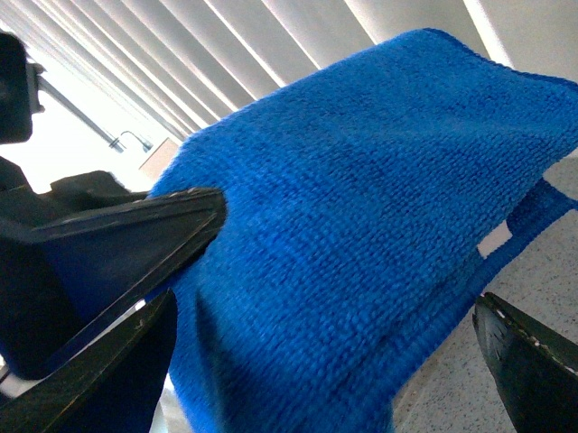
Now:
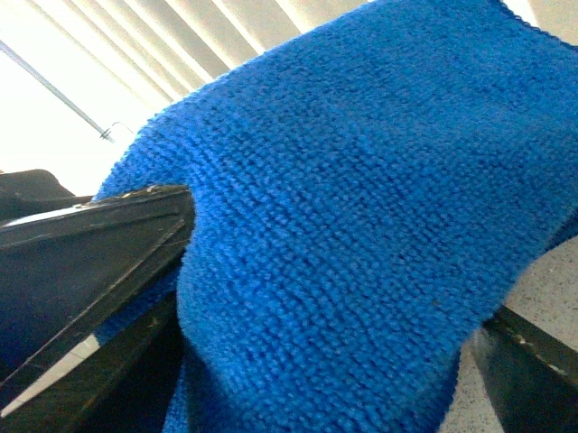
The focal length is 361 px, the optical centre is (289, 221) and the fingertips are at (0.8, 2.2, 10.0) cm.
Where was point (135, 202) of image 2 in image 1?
[179, 200]
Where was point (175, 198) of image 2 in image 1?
[209, 197]
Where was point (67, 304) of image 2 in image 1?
[127, 274]
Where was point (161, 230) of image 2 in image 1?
[198, 221]
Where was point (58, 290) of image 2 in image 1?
[121, 264]
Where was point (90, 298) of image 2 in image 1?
[146, 269]
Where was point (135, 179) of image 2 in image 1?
[180, 182]
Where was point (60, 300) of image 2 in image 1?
[122, 271]
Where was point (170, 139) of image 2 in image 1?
[209, 153]
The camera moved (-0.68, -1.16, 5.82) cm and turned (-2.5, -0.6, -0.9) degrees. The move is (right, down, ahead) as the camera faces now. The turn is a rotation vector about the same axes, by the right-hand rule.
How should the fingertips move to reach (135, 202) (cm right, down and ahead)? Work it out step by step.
Match in image 1: (179, 200)
Lens distortion: small
With the camera's turn undone = (179, 200) rotated by (2.5, 0.6, 0.9) degrees = (183, 183)
Shift in x = 183 - 135 = 48 px
Pixels from centre = 183 - 289 = -106 px
Depth = (focal length * move right - pixels from centre * move ahead) / shift = (361 * (-0.68) - (-106) * 5.82) / 48 = (-245.48 - (-616.92)) / 48 = 371.44 / 48 = 7.7 cm
Right of the camera = (x - centre x) * depth / focal length = (135 - 289) * 7.7 / 361 = -3.3 cm
Down from the camera = (y - centre y) * depth / focal length = (202 - 221) * 7.7 / 361 = -0.4 cm
Offset = (right, down, depth) - fingertips = (-3.3, -0.4, 7.7) - (0.8, 2.2, 10.0) = (-4.1, -2.6, -2.3) cm
Is that point where the fingertips would close? no
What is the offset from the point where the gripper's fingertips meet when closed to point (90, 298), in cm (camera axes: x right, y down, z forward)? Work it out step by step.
Match in image 1: (146, 269)
Lens distortion: small
With the camera's turn undone = (146, 269) rotated by (2.5, 0.6, 0.9) degrees = (150, 251)
Shift in x = 150 - 90 = 60 px
Pixels from centre = 150 - 289 = -139 px
Depth = (focal length * move right - pixels from centre * move ahead) / shift = (361 * (-0.68) - (-139) * 5.82) / 60 = (-245.48 - (-808.98)) / 60 = 563.5 / 60 = 9.4 cm
Right of the camera = (x - centre x) * depth / focal length = (90 - 289) * 9.4 / 361 = -5.2 cm
Down from the camera = (y - centre y) * depth / focal length = (298 - 221) * 9.4 / 361 = 2.0 cm
Offset = (right, down, depth) - fingertips = (-5.2, 2.0, 9.4) - (0.8, 2.2, 10.0) = (-6.0, -0.2, -0.6) cm
Is that point where the fingertips would close? no
